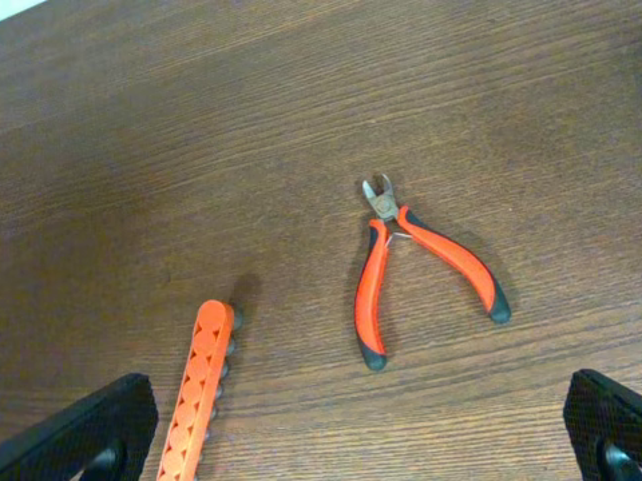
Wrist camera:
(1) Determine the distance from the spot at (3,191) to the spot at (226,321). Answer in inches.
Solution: 11
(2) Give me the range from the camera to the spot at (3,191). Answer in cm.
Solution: 41
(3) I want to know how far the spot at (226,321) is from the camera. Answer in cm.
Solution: 26
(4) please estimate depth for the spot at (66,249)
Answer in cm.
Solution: 36
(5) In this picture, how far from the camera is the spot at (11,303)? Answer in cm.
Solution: 36
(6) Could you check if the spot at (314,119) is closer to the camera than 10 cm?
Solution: No
